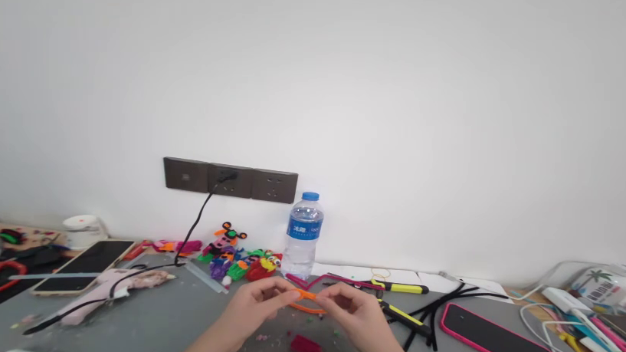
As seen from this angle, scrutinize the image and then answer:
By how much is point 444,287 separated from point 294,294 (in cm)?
35.0

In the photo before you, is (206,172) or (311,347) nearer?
(311,347)

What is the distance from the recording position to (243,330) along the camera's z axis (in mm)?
270

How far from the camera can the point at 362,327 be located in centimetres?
28.0

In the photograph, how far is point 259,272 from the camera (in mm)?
438

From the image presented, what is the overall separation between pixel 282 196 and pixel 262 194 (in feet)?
0.129

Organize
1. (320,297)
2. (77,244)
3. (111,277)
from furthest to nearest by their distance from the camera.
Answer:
(77,244) > (111,277) > (320,297)

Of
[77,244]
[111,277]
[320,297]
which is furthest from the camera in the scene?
[77,244]

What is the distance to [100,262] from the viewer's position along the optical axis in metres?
0.550

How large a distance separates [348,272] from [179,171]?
1.446ft

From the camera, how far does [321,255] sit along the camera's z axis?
1.809ft

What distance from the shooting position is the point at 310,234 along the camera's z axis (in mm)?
435

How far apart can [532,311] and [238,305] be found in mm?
562

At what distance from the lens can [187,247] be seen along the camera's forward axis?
1.647 feet

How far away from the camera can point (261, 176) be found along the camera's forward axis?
1.470 ft

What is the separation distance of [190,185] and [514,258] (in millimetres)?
833

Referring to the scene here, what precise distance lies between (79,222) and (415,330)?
705 mm

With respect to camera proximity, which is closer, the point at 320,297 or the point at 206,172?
the point at 320,297

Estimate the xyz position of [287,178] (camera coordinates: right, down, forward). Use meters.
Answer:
(-0.047, 0.008, 0.451)

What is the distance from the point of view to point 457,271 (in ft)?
1.779

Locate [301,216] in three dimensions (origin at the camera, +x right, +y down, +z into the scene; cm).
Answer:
(-2.1, 9.9, 43.2)

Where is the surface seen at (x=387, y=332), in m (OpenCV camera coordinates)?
(0.089, 0.250, 0.279)
